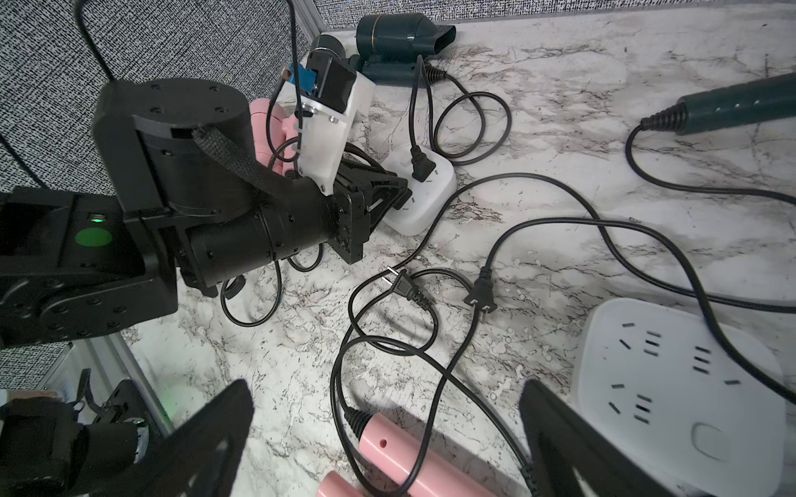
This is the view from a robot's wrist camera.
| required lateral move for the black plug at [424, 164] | right |
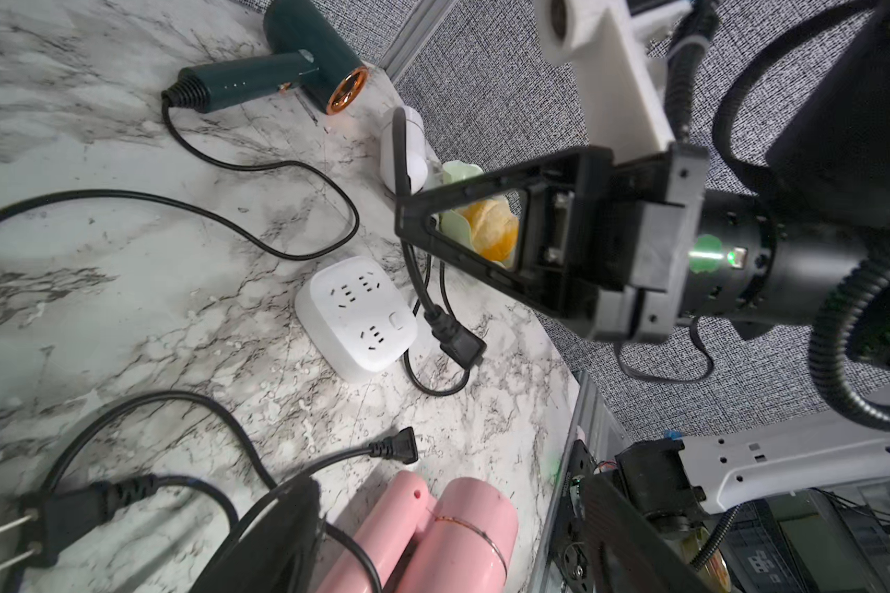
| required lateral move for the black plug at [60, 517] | left |
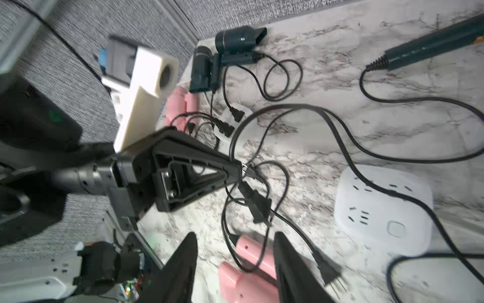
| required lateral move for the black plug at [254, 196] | right |
